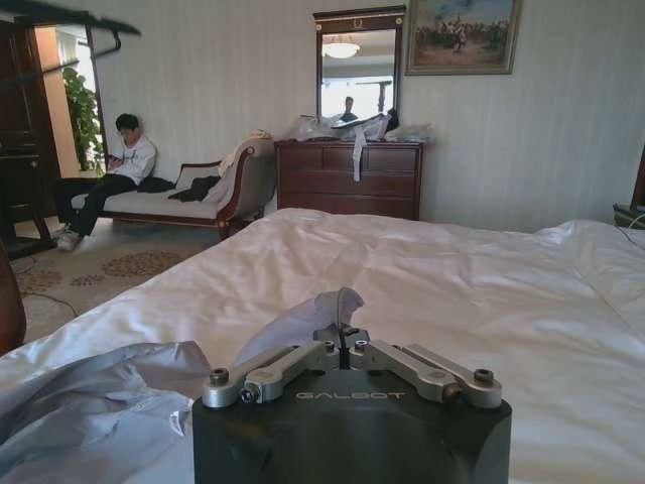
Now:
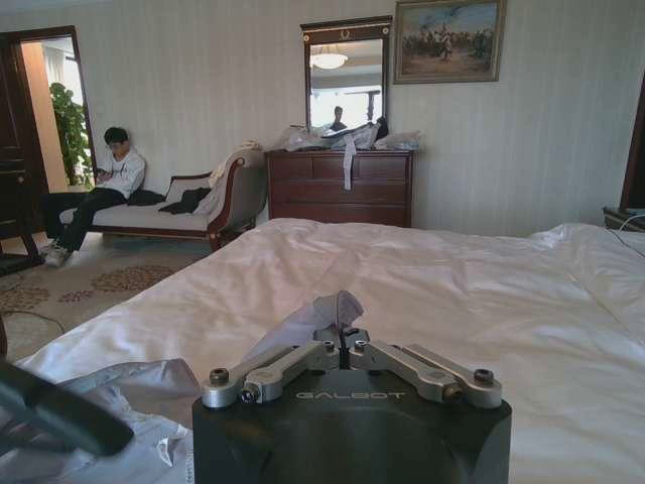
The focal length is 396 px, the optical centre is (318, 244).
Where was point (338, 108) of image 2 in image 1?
[348, 98]
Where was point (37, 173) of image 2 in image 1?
[50, 159]
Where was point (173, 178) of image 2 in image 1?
[183, 166]
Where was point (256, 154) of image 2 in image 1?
[266, 144]
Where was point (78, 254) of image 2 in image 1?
[89, 239]
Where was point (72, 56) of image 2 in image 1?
[84, 42]
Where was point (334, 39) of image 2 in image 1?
[346, 29]
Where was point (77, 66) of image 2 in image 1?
[89, 51]
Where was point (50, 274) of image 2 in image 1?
[62, 258]
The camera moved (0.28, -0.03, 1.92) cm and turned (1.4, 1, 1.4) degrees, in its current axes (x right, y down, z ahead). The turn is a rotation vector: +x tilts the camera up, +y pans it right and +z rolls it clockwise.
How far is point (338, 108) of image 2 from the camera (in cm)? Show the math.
In image 1: (348, 98)
Lens distortion: small
With the camera's turn undone = (348, 98) rotated by (-1.4, -1, -1.4) degrees = (337, 108)
Disparity in x = 337 - 338 = -1 px, too small to triangulate
Depth by eye: about 339.8 cm
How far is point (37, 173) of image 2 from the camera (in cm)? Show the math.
In image 1: (50, 159)
Lens distortion: small
With the camera's turn undone = (50, 159) rotated by (-1.4, -1, -1.4) degrees = (39, 175)
Disparity in x = 39 - 37 = 2 px, too small to triangulate
Depth by eye: about 446.9 cm
